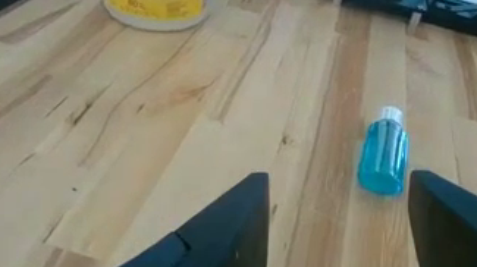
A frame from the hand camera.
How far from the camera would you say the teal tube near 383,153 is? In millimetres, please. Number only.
367
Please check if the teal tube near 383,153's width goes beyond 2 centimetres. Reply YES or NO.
YES
